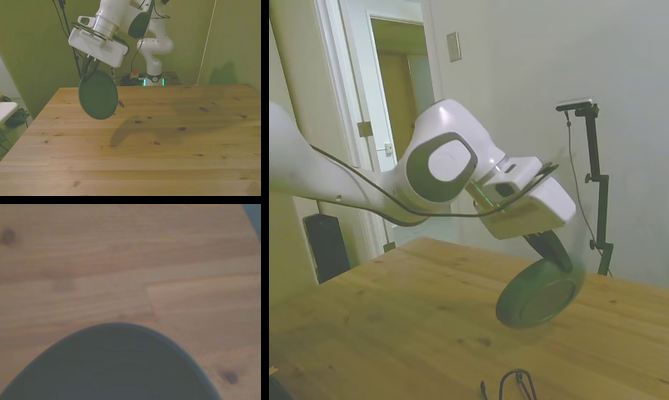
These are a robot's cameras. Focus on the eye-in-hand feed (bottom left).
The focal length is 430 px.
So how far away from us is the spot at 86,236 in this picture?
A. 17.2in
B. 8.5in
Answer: A
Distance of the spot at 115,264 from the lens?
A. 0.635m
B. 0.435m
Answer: B
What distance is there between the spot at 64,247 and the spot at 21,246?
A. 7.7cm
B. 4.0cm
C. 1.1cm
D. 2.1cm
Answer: B
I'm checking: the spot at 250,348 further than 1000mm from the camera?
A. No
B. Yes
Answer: A
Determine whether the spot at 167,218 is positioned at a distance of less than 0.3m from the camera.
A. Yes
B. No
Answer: B
